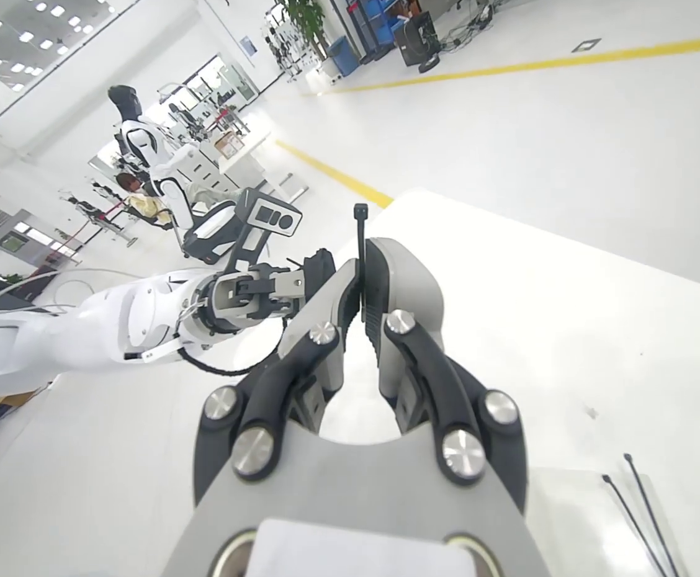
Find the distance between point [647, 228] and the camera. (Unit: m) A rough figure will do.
Around 0.9 m.
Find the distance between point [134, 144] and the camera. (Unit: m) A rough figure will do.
Around 2.2 m.
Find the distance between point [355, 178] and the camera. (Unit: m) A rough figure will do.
Around 2.3 m.
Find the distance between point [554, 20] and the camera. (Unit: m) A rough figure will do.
Around 1.9 m.
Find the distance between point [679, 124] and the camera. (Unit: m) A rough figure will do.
Around 1.0 m.
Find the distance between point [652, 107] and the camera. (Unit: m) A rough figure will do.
Around 1.1 m.
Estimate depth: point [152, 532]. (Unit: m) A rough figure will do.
Looks like 1.5 m.
